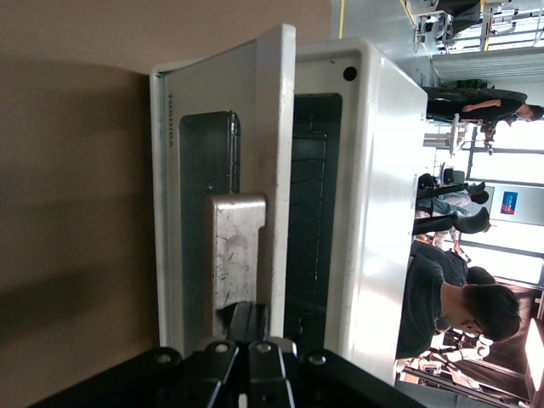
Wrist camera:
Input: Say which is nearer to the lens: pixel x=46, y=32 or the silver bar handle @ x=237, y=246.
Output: the silver bar handle @ x=237, y=246
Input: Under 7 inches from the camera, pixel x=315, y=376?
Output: yep
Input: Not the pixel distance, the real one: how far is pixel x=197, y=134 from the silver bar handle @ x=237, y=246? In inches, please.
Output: 5.3 inches
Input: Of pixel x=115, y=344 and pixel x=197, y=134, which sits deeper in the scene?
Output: pixel x=115, y=344
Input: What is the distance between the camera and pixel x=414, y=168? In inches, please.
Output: 12.4 inches
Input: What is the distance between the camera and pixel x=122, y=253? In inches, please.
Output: 11.6 inches
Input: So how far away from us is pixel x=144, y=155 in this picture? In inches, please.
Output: 11.8 inches
